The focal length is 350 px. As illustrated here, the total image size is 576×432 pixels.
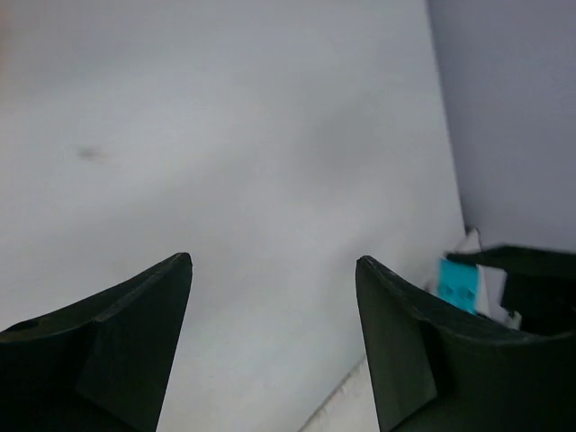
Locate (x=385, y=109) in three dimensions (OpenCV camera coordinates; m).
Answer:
(0.161, -0.178, 0.557)

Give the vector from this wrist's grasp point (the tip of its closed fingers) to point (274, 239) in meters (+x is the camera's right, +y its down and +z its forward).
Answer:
(-0.007, 0.005, 0.285)

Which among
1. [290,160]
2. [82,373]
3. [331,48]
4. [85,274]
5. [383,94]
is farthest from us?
[383,94]

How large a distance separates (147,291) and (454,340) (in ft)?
0.268

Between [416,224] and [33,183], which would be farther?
[416,224]

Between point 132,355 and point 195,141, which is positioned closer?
point 132,355

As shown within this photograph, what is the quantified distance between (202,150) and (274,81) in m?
0.130

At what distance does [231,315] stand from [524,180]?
633 mm

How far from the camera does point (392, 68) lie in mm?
561

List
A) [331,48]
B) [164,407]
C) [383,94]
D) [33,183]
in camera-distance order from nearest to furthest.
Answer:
[33,183] < [164,407] < [331,48] < [383,94]

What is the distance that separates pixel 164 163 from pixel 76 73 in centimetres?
10.1

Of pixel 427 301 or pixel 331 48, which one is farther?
pixel 331 48

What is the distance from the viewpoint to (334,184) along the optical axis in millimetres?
495

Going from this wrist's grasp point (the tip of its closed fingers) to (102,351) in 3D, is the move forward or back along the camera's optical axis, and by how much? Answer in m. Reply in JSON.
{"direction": "back", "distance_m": 0.071}

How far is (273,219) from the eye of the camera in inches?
16.96

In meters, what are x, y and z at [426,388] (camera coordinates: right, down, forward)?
(0.030, 0.035, 0.074)

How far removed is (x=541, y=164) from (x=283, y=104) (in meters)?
0.534

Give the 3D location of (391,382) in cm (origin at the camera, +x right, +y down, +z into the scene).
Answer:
(3.0, 4.5, 9.9)

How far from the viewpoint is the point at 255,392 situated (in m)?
0.434

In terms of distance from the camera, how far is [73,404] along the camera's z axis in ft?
0.229

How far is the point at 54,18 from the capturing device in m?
0.276

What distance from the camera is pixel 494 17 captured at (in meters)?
0.595

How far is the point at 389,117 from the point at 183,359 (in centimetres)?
46.0

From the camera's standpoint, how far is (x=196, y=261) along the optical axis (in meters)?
0.370

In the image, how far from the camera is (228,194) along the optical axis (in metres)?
0.388

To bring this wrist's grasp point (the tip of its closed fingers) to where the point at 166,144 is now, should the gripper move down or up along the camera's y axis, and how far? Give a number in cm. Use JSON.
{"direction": "up", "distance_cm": 9.2}

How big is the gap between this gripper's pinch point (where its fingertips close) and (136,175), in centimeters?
22.8
